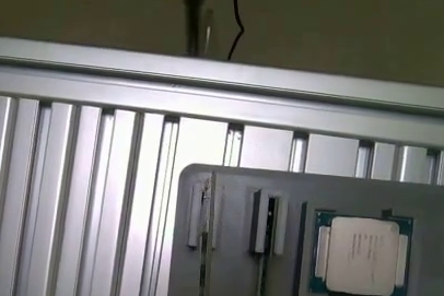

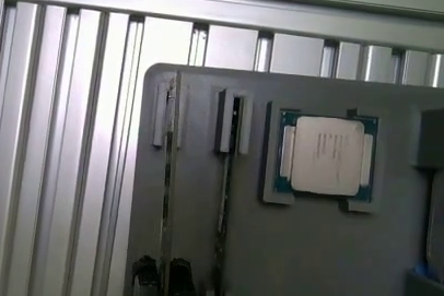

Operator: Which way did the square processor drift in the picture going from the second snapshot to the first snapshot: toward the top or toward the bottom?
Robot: Toward the bottom.
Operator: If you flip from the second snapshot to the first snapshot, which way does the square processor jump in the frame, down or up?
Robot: Down.
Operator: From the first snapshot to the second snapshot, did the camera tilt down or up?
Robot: Down.
